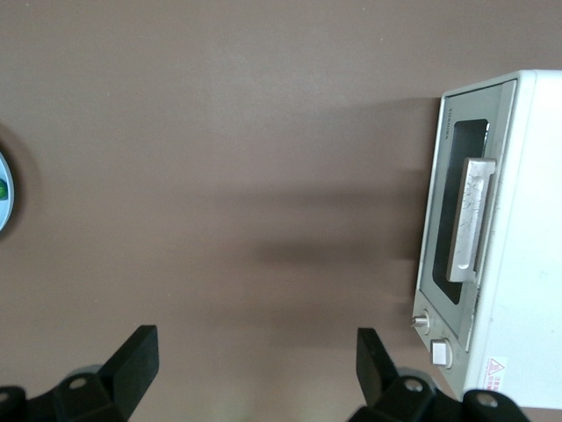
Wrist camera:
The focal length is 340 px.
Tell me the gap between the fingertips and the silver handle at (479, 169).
11.5 inches
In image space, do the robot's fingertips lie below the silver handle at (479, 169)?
yes
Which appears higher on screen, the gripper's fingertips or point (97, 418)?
the gripper's fingertips
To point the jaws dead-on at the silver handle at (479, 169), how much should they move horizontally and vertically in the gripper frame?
right 8.1 inches, up 2.8 inches
